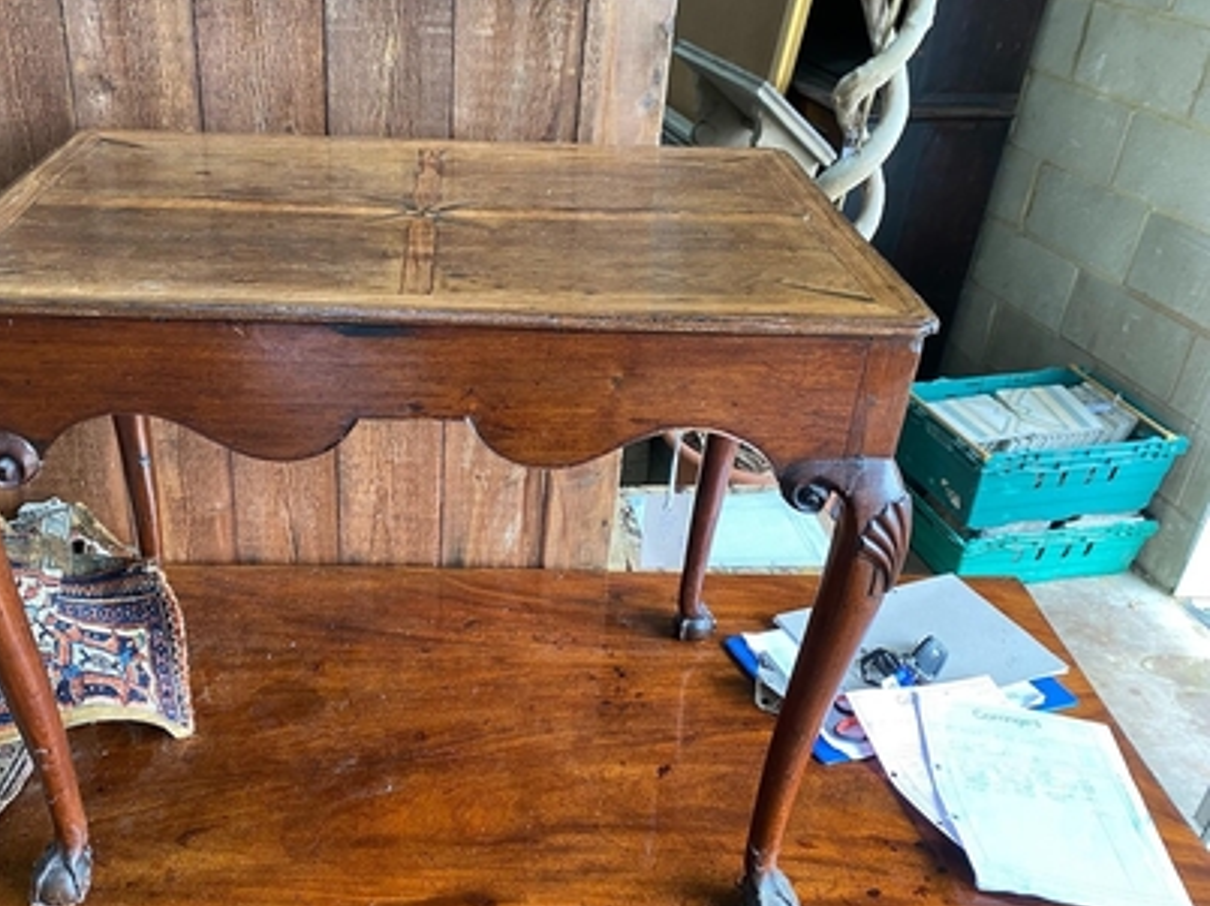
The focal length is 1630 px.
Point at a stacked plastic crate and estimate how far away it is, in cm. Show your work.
Pixel: (1030, 474)
Edges: (904, 471), (1163, 477)
Size in pixels = sqrt((1163 - 904)**2 + (477 - 471)**2) = 259 px
True size ~ 40.8 cm
Depth = focal length * true size / size in pixels = 1630 * 40.8 / 259 = 256.8 cm
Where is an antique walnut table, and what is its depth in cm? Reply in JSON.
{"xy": [410, 332], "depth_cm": 132.2}
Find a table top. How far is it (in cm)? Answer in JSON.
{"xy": [419, 242], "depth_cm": 142.4}
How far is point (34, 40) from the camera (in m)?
1.71
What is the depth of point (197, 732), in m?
1.78
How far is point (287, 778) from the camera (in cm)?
172.2
